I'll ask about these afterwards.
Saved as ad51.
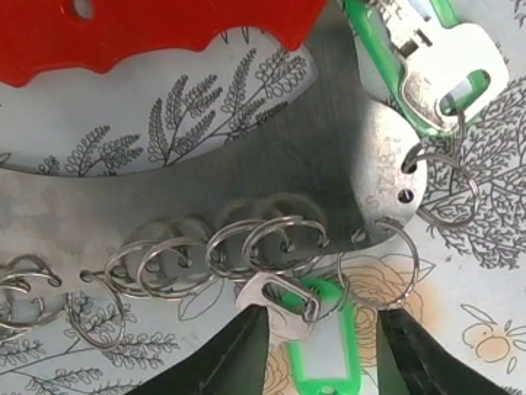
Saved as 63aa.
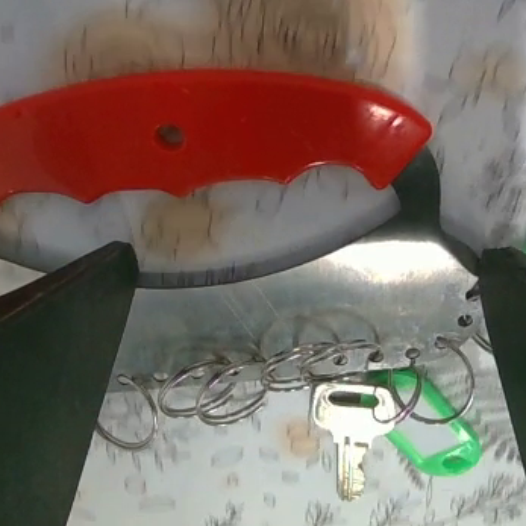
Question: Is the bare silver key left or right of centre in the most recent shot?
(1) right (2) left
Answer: 1

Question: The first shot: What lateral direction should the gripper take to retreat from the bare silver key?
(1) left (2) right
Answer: 1

